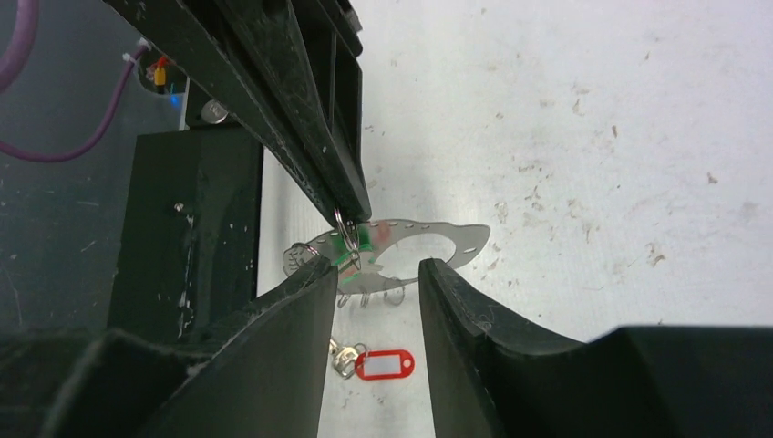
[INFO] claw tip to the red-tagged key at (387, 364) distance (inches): 8.0
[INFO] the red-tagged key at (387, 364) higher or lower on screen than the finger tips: lower
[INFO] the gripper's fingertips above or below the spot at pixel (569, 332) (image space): above
